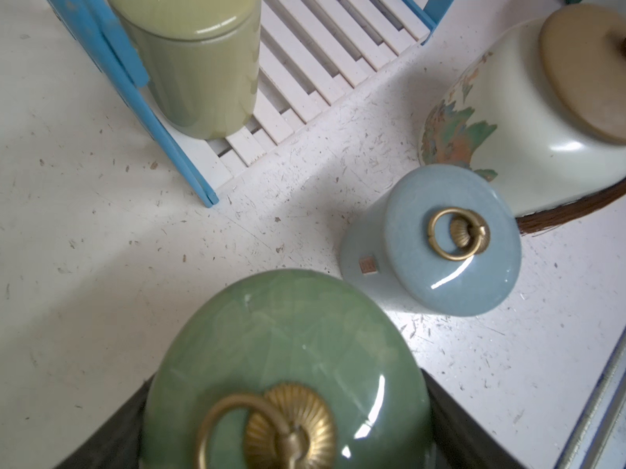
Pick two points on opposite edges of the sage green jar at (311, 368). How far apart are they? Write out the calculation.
Actual size ≈ 7.2 cm
Endpoints: (158, 368), (419, 368)
Size in pixels = 419 − 158 = 261 px
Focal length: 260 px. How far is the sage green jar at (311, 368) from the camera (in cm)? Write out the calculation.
Depth = focal length × actual size / size in pixels = 260 × 7.2 / 261 = 7.2 cm
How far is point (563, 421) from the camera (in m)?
0.211
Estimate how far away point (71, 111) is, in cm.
21.4
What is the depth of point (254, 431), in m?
0.059
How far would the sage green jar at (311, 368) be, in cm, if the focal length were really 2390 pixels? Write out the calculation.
Depth = focal length × actual size / size in pixels = 2390 × 7.2 / 261 = 65.9 cm
